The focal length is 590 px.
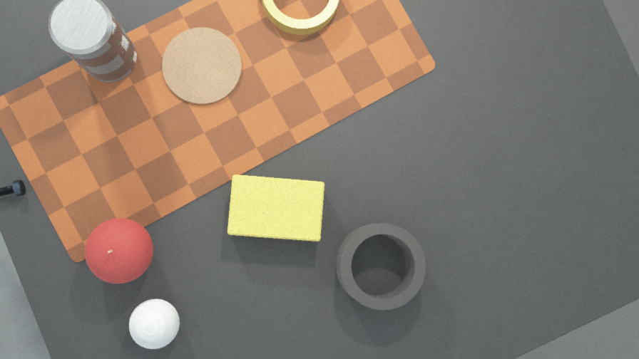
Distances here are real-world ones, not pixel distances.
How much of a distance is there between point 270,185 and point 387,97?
19.6cm

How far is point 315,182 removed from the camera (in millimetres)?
709

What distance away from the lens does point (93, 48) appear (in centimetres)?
62.1

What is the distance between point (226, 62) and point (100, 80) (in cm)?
15.7

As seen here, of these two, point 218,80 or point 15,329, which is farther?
point 15,329

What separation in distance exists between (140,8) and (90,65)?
132 millimetres

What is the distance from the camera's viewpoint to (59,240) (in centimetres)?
71.7

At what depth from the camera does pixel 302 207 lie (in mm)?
705

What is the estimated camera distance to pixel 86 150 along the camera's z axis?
0.728m

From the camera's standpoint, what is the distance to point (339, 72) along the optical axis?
0.764 meters

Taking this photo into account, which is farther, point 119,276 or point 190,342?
point 190,342

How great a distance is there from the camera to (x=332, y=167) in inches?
29.62

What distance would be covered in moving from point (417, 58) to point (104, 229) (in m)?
0.442

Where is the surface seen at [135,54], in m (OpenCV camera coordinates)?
(-0.228, -0.156, 0.735)

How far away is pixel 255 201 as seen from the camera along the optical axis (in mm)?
701

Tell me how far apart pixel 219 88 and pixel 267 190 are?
14.9 cm

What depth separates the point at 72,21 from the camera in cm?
62.0

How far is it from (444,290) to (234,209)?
284 millimetres

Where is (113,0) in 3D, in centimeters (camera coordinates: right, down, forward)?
(-26.2, -22.7, 75.0)

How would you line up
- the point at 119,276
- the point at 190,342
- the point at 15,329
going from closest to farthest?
the point at 119,276 → the point at 190,342 → the point at 15,329

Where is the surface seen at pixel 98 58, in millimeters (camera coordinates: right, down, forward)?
(-241, -132, 643)

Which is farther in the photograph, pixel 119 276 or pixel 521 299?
pixel 521 299

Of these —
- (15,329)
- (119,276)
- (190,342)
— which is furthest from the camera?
(15,329)
